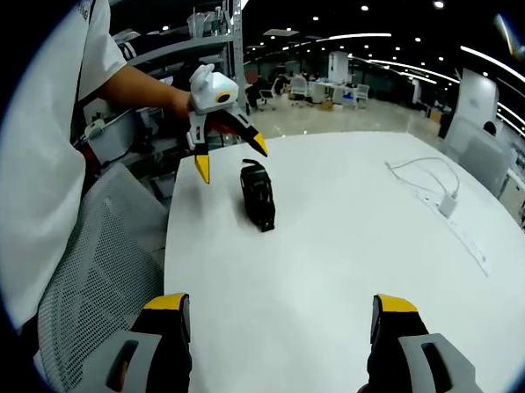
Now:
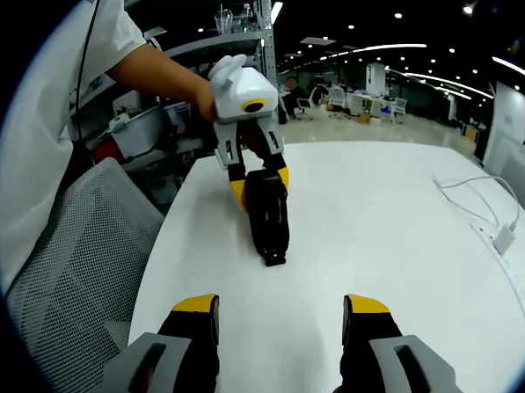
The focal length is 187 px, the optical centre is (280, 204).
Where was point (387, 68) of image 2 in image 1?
[350, 55]
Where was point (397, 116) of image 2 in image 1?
[359, 102]
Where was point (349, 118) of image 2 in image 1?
[311, 106]
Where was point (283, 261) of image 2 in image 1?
[273, 227]
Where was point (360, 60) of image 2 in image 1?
[322, 49]
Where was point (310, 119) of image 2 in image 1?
[273, 109]
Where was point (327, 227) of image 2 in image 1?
[299, 202]
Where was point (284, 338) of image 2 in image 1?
[283, 276]
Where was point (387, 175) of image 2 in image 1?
[344, 161]
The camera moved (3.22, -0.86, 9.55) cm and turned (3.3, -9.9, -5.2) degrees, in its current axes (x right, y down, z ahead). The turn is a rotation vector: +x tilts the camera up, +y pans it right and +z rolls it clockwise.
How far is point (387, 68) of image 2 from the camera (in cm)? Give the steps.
In image 1: (350, 55)
Lens distortion: too large to triangulate
Depth ~ 357.7 cm
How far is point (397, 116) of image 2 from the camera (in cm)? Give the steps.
In image 1: (359, 102)
Lens distortion: too large to triangulate
Depth ~ 374.1 cm
